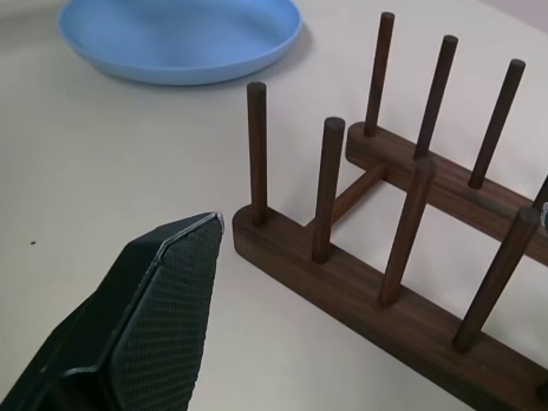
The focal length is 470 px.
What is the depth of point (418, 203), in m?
0.166
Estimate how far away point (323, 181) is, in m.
0.184
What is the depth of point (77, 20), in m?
0.361
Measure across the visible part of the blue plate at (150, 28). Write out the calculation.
Physical size: about 18.0 cm
Edge pixels: (59, 28), (299, 28)
Size in pixels = 299 - 59 = 240 px
